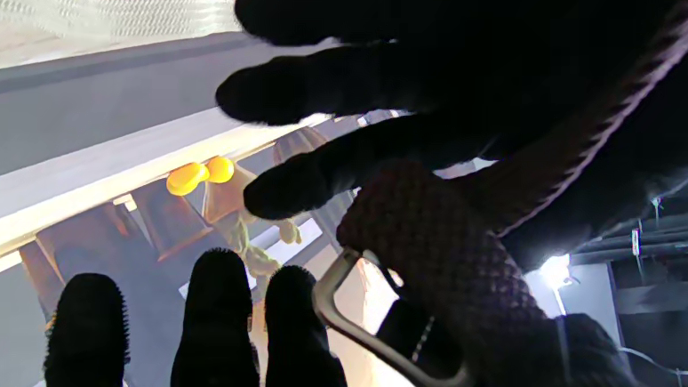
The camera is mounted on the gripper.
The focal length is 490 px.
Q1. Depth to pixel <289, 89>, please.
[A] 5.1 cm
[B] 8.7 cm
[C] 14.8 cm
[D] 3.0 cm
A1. [C]

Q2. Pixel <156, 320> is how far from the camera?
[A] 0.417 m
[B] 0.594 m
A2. [A]

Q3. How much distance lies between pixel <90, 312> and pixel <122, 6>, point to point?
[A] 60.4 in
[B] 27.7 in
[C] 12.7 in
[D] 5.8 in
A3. [C]

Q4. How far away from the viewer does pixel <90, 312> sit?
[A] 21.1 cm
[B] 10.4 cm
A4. [B]

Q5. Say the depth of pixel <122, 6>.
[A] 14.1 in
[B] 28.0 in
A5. [A]

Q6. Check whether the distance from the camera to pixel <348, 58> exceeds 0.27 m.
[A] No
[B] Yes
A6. [A]

